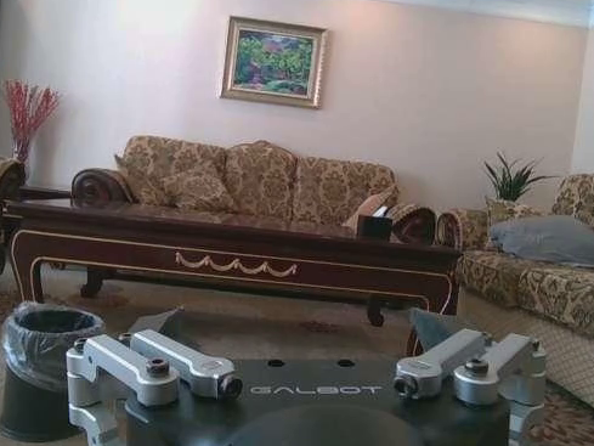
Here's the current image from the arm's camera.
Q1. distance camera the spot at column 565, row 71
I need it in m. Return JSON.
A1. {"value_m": 4.02}

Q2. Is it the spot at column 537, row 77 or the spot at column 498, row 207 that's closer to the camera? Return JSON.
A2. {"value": "spot at column 498, row 207"}

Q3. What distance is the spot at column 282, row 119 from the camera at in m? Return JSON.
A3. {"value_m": 3.83}

